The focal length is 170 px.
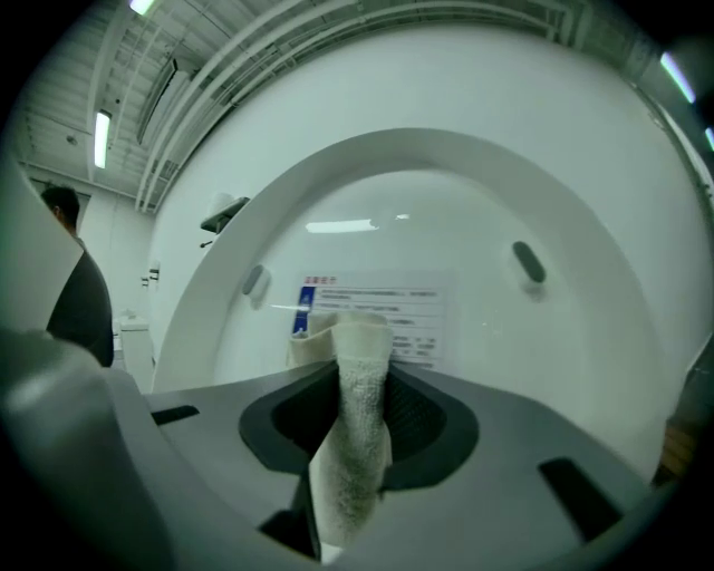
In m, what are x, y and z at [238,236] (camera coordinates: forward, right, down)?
(0.172, -0.142, -0.052)

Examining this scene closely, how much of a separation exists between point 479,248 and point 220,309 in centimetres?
27.8

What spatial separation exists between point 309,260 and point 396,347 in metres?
0.120

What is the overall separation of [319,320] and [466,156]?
0.694 feet

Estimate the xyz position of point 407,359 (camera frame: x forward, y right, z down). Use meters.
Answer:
(0.116, 0.037, 0.059)

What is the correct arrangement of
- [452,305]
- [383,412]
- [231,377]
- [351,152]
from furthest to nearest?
[351,152], [231,377], [452,305], [383,412]

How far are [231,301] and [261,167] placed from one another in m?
0.593

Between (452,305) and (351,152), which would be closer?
(452,305)

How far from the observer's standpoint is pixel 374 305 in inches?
5.44

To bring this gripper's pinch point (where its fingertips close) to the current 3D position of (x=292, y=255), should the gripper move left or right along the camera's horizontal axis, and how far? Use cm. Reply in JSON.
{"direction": "left", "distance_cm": 6.6}

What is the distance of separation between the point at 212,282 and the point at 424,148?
0.289 m

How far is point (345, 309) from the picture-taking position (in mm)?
144

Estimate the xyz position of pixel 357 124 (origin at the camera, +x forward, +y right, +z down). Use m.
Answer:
(0.377, -0.002, -0.447)

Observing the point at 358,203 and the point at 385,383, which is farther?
the point at 358,203

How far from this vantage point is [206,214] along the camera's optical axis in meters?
0.435

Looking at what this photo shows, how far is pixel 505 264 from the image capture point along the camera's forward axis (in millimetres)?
112

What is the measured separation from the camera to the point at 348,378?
89 millimetres

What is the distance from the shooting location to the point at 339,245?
169 mm

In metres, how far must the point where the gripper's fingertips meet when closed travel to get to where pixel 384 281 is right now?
0.070

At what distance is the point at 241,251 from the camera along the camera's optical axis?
0.584ft

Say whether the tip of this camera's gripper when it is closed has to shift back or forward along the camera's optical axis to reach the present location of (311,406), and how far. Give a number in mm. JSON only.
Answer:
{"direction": "back", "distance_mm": 37}

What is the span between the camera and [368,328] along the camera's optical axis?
0.096 meters

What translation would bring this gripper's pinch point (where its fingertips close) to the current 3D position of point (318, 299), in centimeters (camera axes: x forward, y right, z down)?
(4.8, -3.0, -3.6)

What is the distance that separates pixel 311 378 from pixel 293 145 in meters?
0.665

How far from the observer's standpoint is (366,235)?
164mm

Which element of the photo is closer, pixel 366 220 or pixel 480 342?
pixel 480 342

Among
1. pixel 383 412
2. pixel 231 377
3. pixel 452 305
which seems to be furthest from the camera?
pixel 231 377
